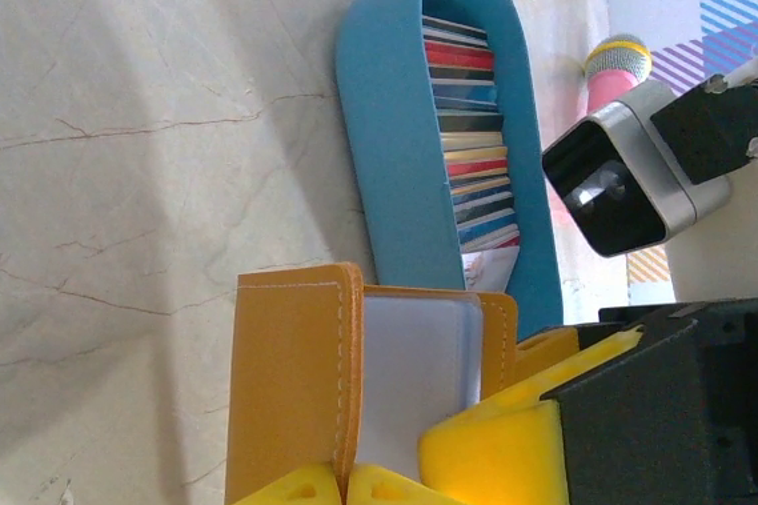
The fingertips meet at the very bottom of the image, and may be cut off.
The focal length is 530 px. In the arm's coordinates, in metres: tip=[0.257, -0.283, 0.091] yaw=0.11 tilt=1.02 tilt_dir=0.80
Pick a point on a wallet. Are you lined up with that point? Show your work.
Wallet: pixel (288, 377)
Where the gripper would land, going straight down: (245, 475)
Gap right in the picture ≈ 0.000 m
Gap up in the picture ≈ 0.020 m
Picture right, in the arm's axes = (cos(yaw), sin(yaw)) = (cos(0.11), sin(0.11)) = (0.994, 0.110)
Picture up, in the arm's axes = (-sin(yaw), cos(yaw)) = (-0.110, 0.994)
Move = gap right × picture right + gap up × picture up = 0.000 × (0.994, 0.110) + 0.020 × (-0.110, 0.994) = (-0.002, 0.020) m
Goal = tip + move = (0.257, -0.283) + (-0.002, 0.020) = (0.255, -0.263) m
Distance to move = √((-0.002)² + 0.020²) = 0.02010 m
Lined up (within 0.02 m)? 0.02010 ≥ 0.02, so no
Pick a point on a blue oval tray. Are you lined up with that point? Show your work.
Blue oval tray: pixel (381, 136)
Where the gripper would land, going straight down: (245, 475)
Gap right in the picture ≈ 0.078 m
Gap up in the picture ≈ 0.105 m
Picture right, in the arm's axes = (cos(yaw), sin(yaw)) = (cos(0.11), sin(0.11)) = (0.994, 0.110)
Picture up, in the arm's axes = (-sin(yaw), cos(yaw)) = (-0.110, 0.994)
Move = gap right × picture right + gap up × picture up = 0.078 × (0.994, 0.110) + 0.105 × (-0.110, 0.994) = (0.066, 0.113) m
Goal = tip + move = (0.257, -0.283) + (0.066, 0.113) = (0.323, -0.170) m
Distance to move = √(0.066² + 0.113²) = 0.131 m
Lined up (within 0.02 m)? 0.131 ≥ 0.02, so no
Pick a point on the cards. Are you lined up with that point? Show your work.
Cards: pixel (474, 151)
Where the gripper would land, going straight down: (245, 475)
Gap right in the picture ≈ 0.137 m
Gap up in the picture ≈ 0.116 m
Picture right, in the arm's axes = (cos(yaw), sin(yaw)) = (cos(0.11), sin(0.11)) = (0.994, 0.110)
Picture up, in the arm's axes = (-sin(yaw), cos(yaw)) = (-0.110, 0.994)
Move = gap right × picture right + gap up × picture up = 0.137 × (0.994, 0.110) + 0.116 × (-0.110, 0.994) = (0.123, 0.130) m
Goal = tip + move = (0.257, -0.283) + (0.123, 0.130) = (0.380, -0.153) m
Distance to move = √(0.123² + 0.130²) = 0.179 m
Lined up (within 0.02 m)? 0.179 ≥ 0.02, so no
